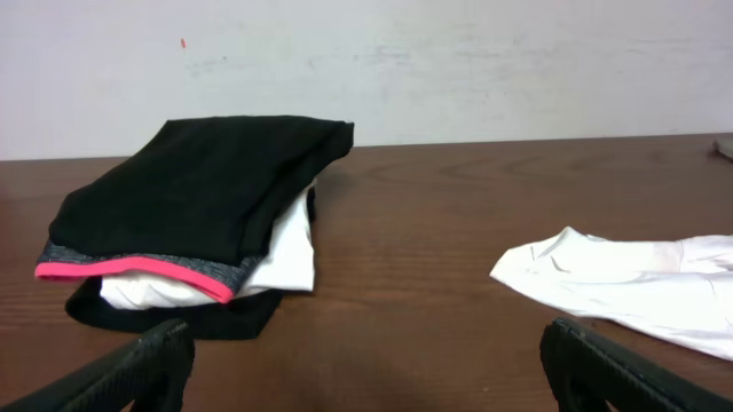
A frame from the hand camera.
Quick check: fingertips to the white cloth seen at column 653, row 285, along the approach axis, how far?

18.3 centimeters.

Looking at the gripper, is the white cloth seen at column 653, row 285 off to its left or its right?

Right.

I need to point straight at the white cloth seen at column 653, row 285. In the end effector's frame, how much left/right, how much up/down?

Right 24.3 centimeters and down 12.7 centimeters.

